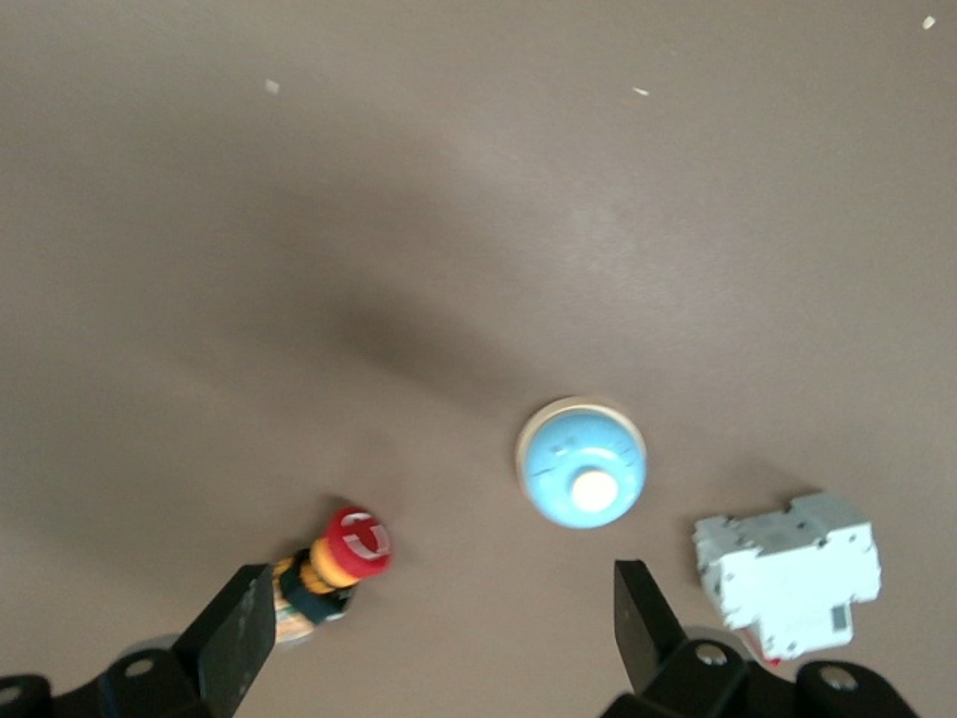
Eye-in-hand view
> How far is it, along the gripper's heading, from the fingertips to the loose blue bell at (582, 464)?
~10 centimeters
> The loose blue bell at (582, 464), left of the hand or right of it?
Right
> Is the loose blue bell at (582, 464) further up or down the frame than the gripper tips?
Up
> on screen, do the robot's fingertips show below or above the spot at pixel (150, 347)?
Below
